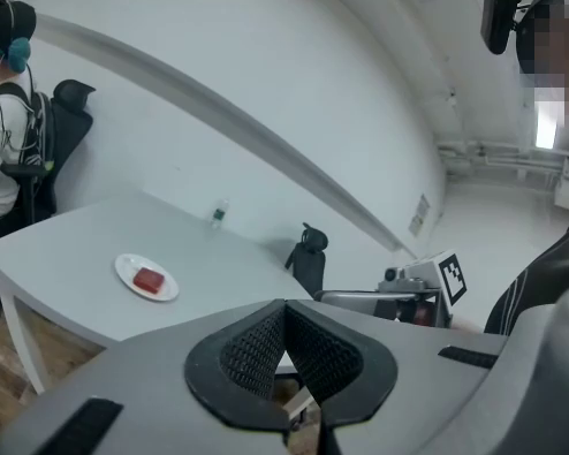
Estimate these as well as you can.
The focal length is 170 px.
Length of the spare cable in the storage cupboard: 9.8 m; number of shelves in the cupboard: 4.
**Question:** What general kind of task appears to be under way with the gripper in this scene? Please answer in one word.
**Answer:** Manipulation

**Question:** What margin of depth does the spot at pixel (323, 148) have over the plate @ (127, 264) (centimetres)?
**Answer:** 78.9 cm

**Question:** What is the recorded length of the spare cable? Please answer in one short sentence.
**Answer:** The spare cable is recorded as 9.8 m long.

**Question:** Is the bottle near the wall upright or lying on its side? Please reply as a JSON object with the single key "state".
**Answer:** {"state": "upright"}

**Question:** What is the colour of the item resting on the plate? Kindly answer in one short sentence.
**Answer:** The item on the plate is red.

